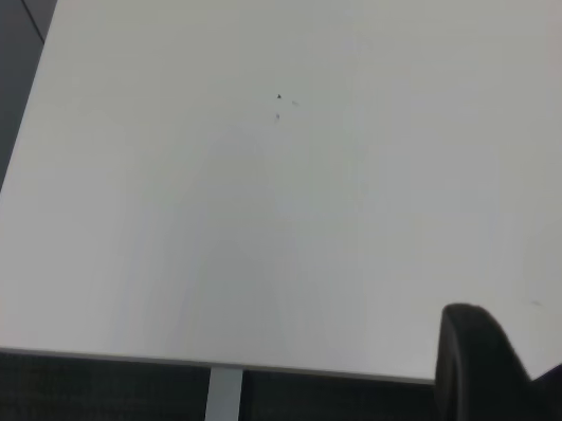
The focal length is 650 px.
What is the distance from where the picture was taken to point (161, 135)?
552mm

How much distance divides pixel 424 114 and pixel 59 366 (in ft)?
3.215

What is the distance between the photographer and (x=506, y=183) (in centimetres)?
52.6

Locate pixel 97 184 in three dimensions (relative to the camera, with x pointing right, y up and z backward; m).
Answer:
(-0.150, 0.021, -0.533)

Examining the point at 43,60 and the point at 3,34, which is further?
the point at 3,34

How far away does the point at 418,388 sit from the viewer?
1235mm

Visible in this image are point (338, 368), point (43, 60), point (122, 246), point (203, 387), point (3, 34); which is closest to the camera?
point (338, 368)

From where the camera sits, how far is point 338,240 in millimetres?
506

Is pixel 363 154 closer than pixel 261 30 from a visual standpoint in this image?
Yes

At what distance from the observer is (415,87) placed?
56.9 cm

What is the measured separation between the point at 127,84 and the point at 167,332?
0.231m

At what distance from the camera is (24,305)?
0.490 meters

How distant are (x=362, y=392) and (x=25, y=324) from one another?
86.1cm

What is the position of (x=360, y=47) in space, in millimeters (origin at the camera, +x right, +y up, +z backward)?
(72, 149, -590)

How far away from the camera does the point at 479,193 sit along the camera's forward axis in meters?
0.522

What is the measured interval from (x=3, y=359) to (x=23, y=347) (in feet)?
2.939

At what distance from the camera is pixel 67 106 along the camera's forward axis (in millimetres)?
568

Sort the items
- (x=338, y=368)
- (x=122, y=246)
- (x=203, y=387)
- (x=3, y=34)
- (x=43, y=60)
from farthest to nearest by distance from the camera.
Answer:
1. (x=203, y=387)
2. (x=3, y=34)
3. (x=43, y=60)
4. (x=122, y=246)
5. (x=338, y=368)

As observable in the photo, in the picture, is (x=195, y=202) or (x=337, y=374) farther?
(x=195, y=202)

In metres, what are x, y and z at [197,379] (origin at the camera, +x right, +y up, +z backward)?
(-0.160, -0.324, -1.251)

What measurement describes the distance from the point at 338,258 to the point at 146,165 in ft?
0.582

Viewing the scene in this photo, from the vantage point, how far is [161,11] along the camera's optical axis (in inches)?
24.11

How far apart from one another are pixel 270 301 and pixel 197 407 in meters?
0.817
